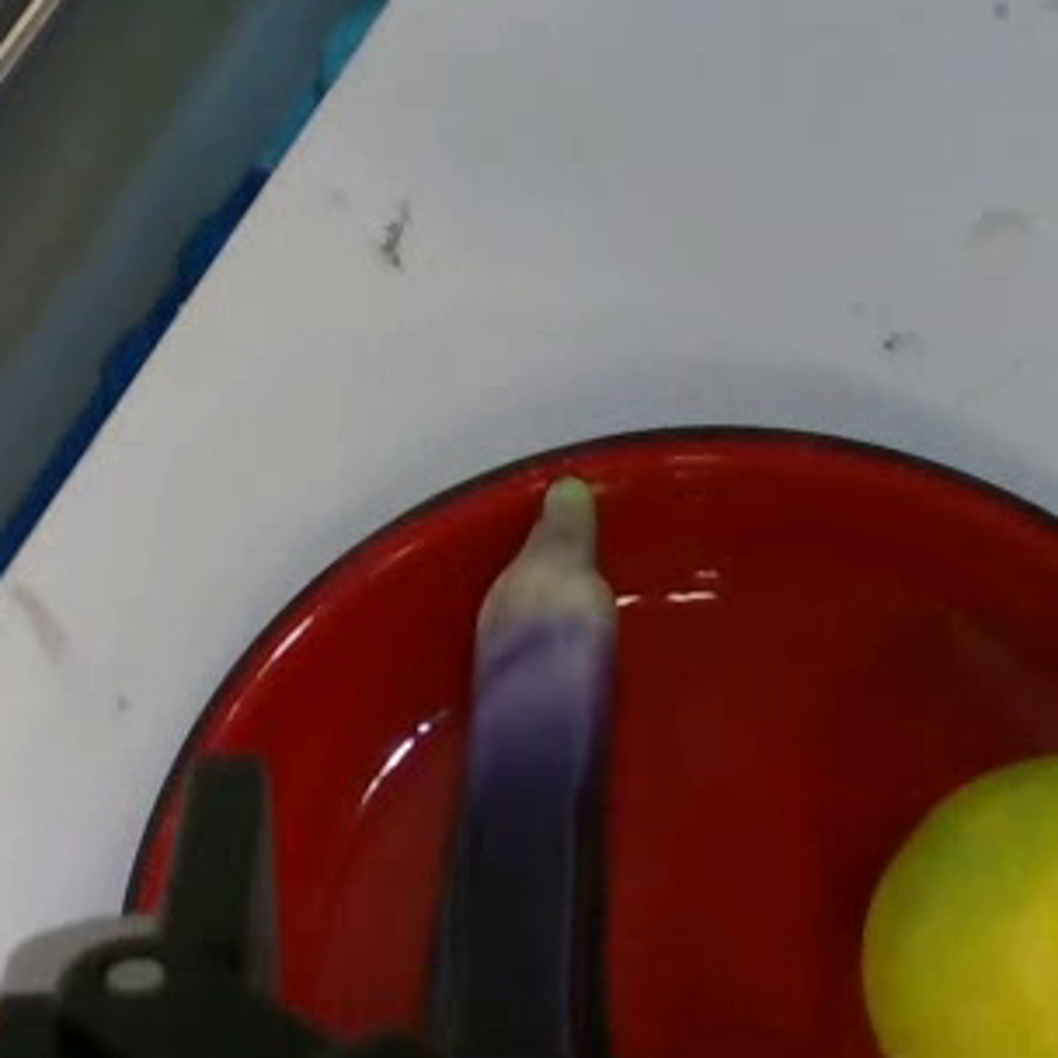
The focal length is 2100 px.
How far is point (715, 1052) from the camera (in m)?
0.438
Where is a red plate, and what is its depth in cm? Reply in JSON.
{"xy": [760, 586], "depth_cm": 46.5}
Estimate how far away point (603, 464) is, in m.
0.457
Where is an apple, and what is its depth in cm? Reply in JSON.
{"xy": [1038, 969], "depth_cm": 36.8}
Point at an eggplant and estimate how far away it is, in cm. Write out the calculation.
Location: (534, 774)
Edges: (459, 808), (598, 813)
Size in pixels = sqrt((598 - 459)^2 + (813 - 808)^2) = 139 px
Real size: about 2.9 cm
Depth = focal length * real size / size in pixels = 2100 * 2.9 / 139 = 43.8 cm
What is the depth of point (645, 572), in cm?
46.8
